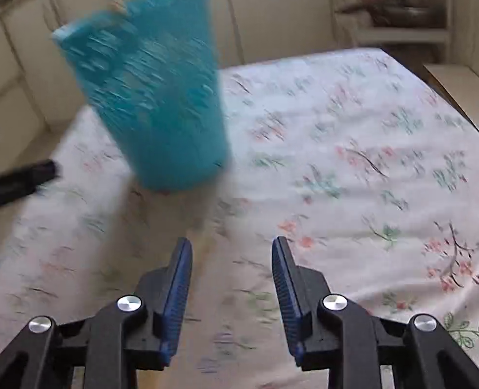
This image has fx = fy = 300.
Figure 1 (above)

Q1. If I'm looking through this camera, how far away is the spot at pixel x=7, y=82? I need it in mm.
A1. Around 1057 mm.

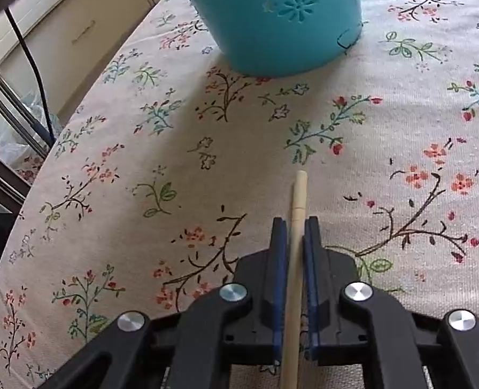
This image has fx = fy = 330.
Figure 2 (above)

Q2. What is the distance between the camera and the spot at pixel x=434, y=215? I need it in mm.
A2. Looks like 112 mm.

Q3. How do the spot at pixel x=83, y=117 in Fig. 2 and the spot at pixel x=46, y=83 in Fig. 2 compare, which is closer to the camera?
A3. The spot at pixel x=83, y=117 in Fig. 2 is closer to the camera.

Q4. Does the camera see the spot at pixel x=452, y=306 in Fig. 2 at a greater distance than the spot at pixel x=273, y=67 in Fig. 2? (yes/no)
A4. No.

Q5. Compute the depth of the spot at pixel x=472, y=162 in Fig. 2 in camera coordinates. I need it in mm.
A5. Roughly 114 mm.

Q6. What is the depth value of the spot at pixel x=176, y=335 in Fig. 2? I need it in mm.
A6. It's roughly 76 mm from the lens.

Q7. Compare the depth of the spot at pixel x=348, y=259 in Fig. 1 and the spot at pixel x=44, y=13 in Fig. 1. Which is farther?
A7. I think the spot at pixel x=44, y=13 in Fig. 1.

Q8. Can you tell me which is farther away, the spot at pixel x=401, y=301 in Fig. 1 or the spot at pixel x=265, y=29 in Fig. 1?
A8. The spot at pixel x=265, y=29 in Fig. 1 is the more distant one.

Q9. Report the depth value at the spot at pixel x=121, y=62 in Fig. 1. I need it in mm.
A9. Its depth is about 170 mm.

